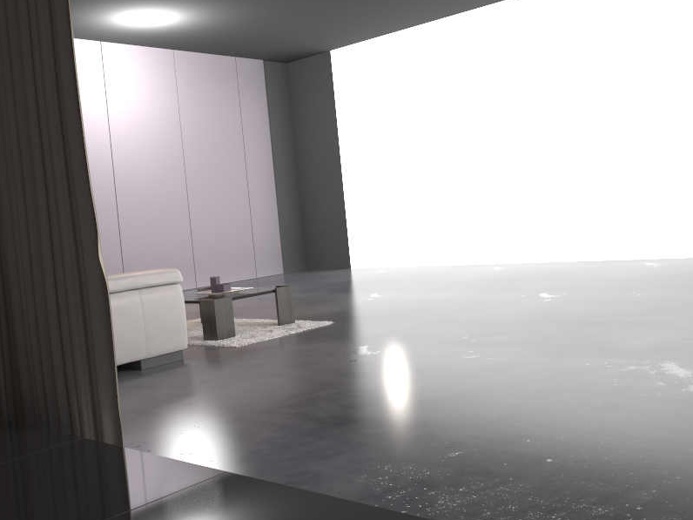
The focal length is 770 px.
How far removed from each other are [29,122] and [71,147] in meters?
0.25

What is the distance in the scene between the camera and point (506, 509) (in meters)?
1.90

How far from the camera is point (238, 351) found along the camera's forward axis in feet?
15.2

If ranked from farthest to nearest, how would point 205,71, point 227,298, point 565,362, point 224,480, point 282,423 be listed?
point 205,71 > point 227,298 > point 565,362 > point 282,423 > point 224,480

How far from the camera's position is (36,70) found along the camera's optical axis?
82.5 inches

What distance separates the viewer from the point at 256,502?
128 cm

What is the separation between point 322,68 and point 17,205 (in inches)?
345

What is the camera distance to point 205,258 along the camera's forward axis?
9862 mm

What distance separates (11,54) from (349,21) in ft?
23.6

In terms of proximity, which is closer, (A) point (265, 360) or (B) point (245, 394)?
(B) point (245, 394)

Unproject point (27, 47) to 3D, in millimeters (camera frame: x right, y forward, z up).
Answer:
(-878, 2112, 585)

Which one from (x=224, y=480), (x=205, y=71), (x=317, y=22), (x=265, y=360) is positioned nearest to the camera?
(x=224, y=480)

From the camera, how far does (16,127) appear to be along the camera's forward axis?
219 centimetres

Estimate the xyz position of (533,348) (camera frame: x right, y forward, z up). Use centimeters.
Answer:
(93, 384, -44)

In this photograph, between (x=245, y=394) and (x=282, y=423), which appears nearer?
(x=282, y=423)

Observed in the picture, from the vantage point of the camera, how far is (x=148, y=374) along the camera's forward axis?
417 cm

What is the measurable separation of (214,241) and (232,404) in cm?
684

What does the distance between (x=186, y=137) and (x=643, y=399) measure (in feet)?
25.8

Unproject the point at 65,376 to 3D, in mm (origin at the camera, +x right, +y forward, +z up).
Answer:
(-770, 2151, -319)

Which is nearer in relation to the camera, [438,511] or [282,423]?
[438,511]

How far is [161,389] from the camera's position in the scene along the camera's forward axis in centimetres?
374

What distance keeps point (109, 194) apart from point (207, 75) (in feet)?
7.13

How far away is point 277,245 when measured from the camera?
10775 millimetres
